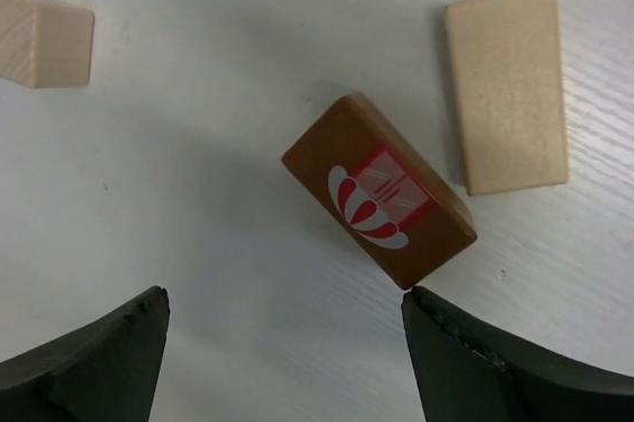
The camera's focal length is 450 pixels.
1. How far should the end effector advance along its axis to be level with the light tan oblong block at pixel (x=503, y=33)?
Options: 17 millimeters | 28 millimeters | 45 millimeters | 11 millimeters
45 millimeters
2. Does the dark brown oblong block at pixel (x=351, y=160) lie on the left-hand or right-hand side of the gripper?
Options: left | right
right
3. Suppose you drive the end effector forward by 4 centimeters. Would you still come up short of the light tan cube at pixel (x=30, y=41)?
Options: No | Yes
Yes
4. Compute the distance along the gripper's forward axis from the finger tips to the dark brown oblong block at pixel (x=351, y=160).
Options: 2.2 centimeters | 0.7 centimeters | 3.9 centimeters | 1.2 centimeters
2.2 centimeters
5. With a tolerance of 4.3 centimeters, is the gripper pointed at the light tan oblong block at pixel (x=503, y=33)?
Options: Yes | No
No
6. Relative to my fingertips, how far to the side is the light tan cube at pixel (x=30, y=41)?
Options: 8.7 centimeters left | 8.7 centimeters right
8.7 centimeters left
